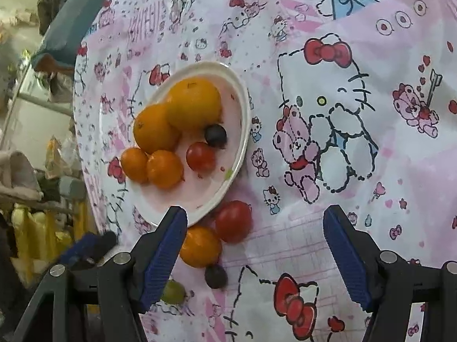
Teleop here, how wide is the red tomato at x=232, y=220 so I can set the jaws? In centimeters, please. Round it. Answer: 3 centimetres
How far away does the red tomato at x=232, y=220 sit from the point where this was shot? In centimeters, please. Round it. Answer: 20 centimetres
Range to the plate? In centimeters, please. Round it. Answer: 25 centimetres
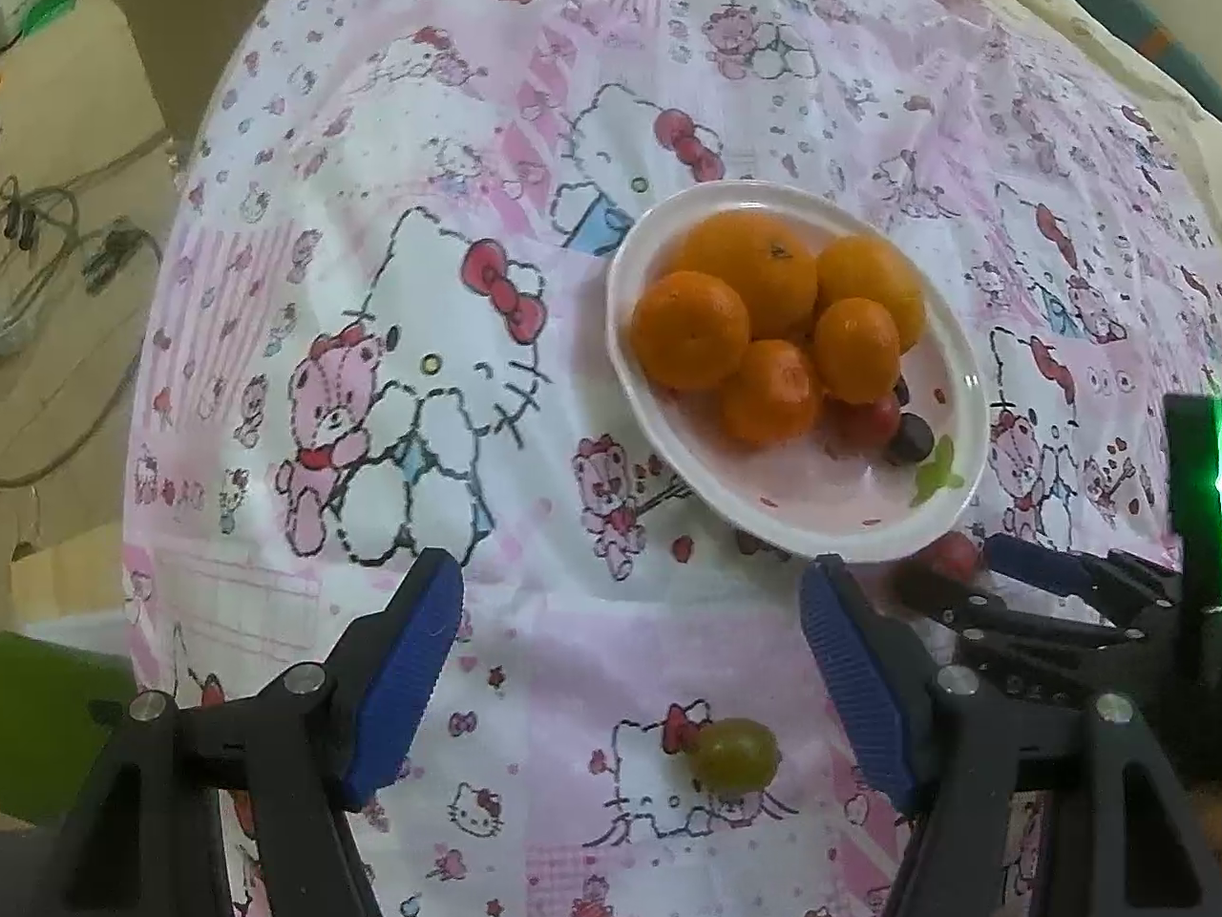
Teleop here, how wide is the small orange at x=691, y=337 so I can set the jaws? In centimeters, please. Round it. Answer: 4 centimetres
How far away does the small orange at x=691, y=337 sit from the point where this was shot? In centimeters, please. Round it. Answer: 21 centimetres
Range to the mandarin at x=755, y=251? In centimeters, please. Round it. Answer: 23 centimetres
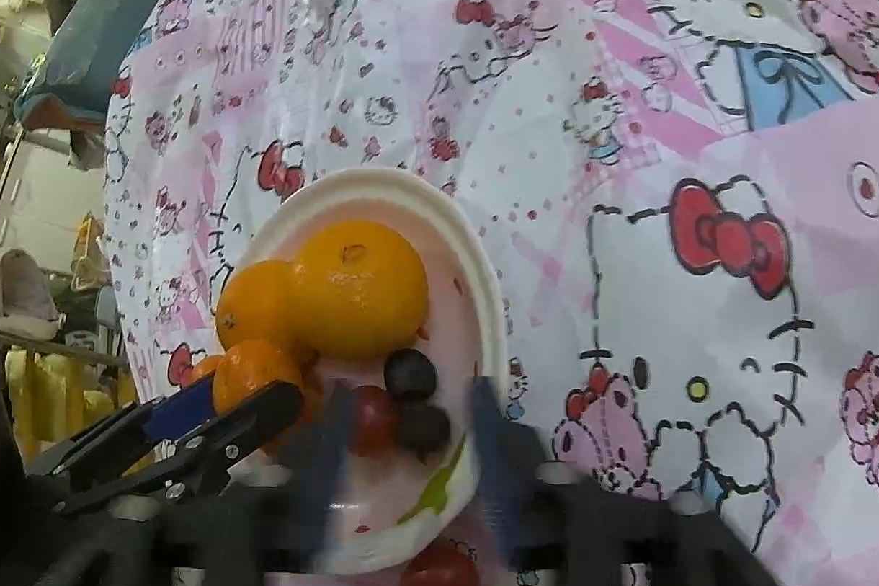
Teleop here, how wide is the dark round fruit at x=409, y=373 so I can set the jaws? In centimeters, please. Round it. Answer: 2 centimetres
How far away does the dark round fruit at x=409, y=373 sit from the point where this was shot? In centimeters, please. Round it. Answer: 18 centimetres
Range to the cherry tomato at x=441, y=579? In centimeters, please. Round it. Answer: 14 centimetres
